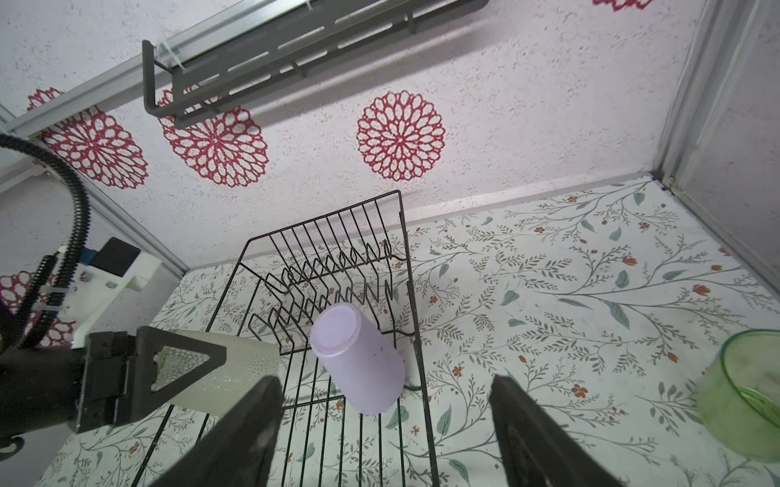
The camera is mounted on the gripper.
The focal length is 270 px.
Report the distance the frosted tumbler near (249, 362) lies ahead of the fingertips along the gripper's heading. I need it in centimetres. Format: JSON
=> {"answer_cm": 15.9}
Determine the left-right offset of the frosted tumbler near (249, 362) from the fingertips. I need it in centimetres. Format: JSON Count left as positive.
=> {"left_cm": 15.7}
